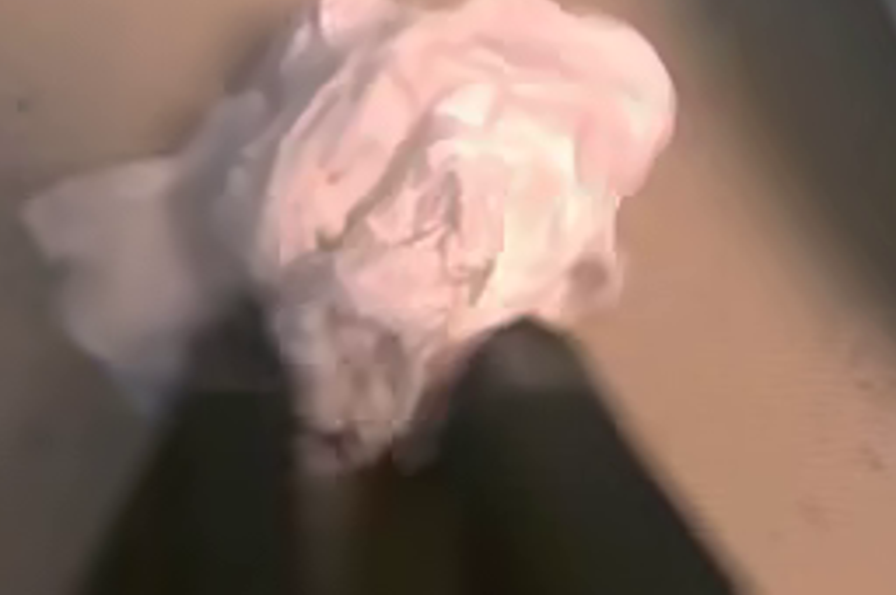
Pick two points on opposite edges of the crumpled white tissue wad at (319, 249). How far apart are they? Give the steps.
Real size ≈ 5.0 cm
Edge pixels: (139, 377), (630, 29)
Size in the image = sqrt((630 - 139)^2 + (377 - 29)^2) = 602 px
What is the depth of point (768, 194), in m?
0.134
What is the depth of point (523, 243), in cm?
10.3
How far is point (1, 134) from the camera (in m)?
0.141
